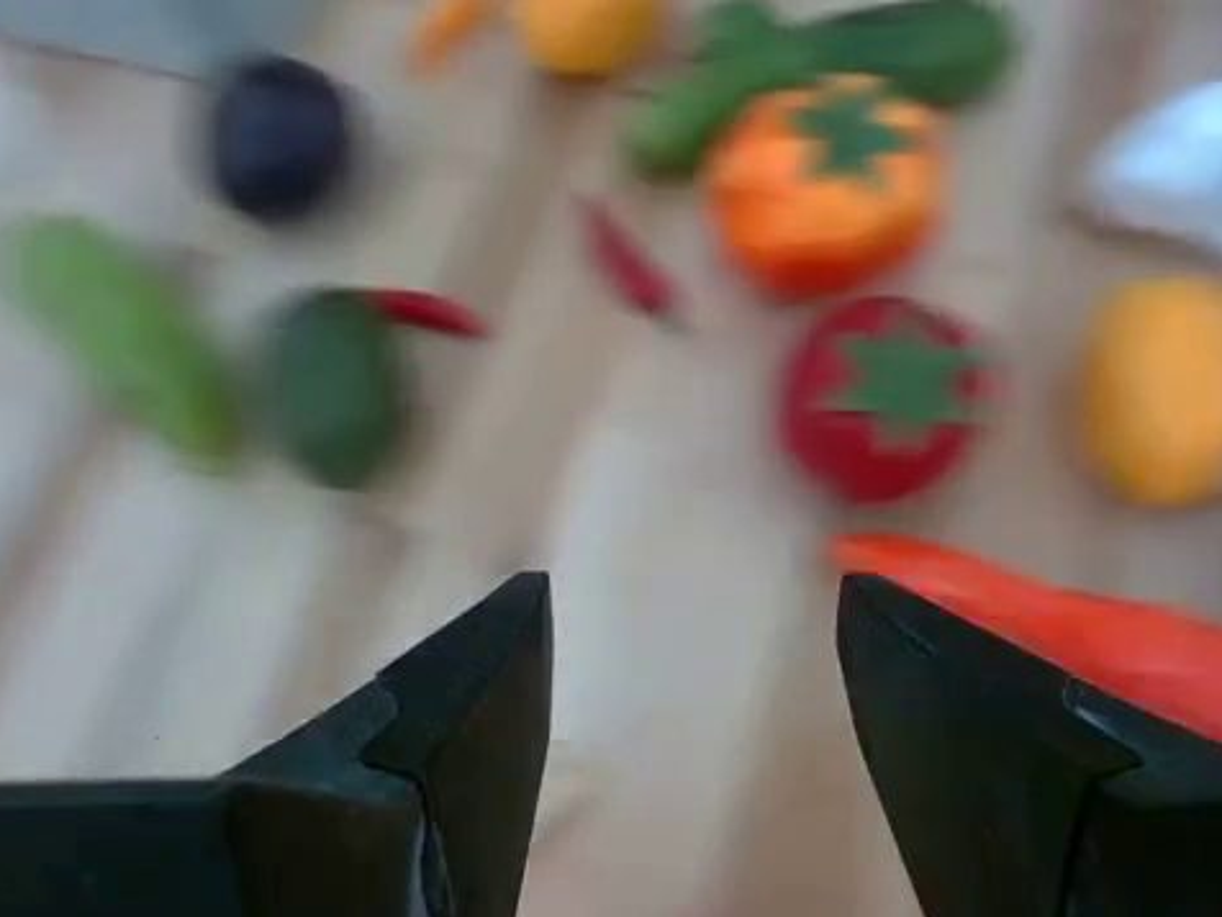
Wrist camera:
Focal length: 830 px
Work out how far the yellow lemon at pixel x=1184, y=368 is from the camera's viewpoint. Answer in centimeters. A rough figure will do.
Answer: 25 cm
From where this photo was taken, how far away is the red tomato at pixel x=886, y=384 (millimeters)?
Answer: 243 mm
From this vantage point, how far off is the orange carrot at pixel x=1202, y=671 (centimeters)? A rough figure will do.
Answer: 24 cm
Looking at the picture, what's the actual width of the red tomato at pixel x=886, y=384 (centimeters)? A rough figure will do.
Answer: 6 cm
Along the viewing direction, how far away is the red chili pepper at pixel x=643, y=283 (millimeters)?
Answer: 322 mm
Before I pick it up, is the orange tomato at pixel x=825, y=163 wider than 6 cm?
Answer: yes
